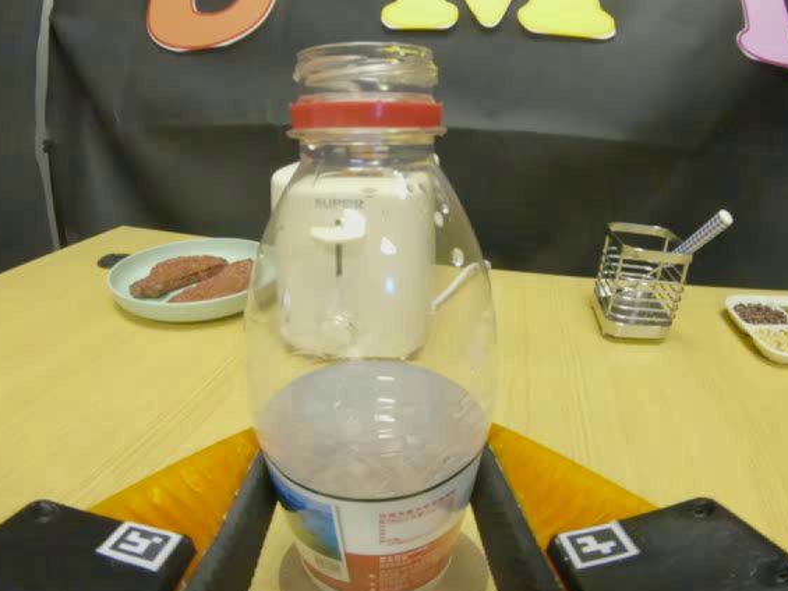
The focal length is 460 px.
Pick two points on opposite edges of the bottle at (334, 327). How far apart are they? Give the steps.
Physical size ≈ 5.7 cm
Edge pixels: (245, 333), (493, 318)
Size in pixels = √((493 - 245)² + (333 - 318)²) = 248 px
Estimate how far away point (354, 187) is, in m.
0.09
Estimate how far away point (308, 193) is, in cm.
9.4
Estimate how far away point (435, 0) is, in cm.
56.0
